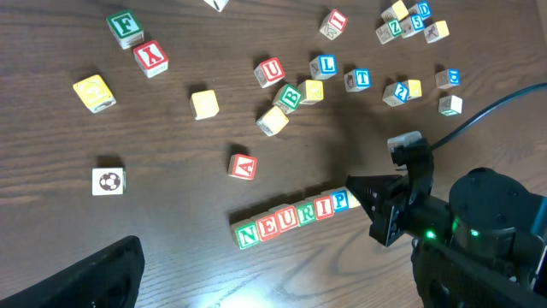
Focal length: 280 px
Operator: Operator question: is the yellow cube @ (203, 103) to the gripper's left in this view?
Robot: Yes
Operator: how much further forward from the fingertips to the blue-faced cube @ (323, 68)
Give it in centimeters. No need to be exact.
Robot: 38 centimeters
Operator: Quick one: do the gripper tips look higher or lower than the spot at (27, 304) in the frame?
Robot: Higher
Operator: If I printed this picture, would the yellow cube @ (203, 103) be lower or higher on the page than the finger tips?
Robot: Higher
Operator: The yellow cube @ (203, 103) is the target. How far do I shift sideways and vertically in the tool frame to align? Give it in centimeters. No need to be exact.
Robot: Left 9 centimeters and down 3 centimeters
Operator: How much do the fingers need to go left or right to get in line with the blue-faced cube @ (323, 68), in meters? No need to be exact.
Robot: Right 0.08 meters
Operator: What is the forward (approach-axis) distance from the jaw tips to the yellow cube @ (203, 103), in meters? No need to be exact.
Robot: 0.29 meters
